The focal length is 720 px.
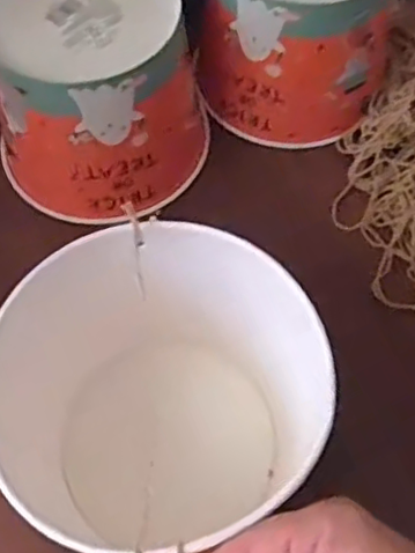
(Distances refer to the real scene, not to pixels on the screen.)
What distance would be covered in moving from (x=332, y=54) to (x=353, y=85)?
0.04 metres

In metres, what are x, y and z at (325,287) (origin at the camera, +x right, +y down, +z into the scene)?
(0.084, 0.007, 0.515)

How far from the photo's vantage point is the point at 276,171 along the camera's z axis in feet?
1.80

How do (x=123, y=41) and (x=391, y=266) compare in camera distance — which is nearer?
(x=123, y=41)

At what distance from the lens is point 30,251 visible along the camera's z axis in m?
0.53

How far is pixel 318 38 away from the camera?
1.585ft

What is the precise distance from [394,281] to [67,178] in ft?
0.80

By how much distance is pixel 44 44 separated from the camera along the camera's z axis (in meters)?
0.46

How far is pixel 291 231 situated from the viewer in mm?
533

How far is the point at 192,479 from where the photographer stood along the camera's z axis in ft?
1.48

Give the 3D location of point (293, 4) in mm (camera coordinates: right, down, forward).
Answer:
(56, -179, 460)

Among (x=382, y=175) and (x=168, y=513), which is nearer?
(x=168, y=513)

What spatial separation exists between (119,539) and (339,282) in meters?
0.22

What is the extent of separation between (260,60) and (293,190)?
0.10 m

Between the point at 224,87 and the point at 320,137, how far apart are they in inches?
3.37

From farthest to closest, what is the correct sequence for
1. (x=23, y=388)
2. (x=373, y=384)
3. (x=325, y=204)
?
(x=325, y=204), (x=373, y=384), (x=23, y=388)

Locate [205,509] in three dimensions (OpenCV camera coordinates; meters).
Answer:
(-0.001, 0.138, 0.448)

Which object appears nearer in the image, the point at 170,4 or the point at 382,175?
the point at 170,4

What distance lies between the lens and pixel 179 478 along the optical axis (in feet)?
1.48

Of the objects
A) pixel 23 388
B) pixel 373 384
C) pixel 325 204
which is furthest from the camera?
pixel 325 204

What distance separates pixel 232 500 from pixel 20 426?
0.13 m

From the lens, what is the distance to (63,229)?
1.755ft

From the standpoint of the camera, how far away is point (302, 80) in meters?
0.52
